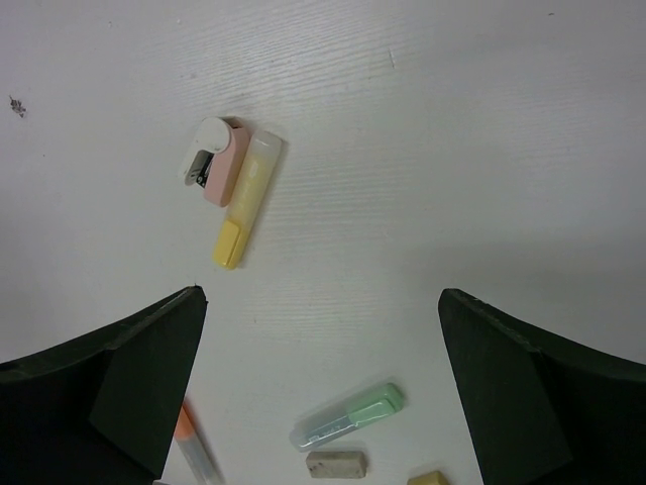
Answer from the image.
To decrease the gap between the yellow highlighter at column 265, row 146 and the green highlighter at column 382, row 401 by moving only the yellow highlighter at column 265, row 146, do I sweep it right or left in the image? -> right
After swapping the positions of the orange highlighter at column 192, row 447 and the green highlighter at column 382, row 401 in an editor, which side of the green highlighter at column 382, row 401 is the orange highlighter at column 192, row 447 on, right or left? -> right
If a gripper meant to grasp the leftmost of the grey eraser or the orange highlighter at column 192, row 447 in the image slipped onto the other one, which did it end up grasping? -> the grey eraser
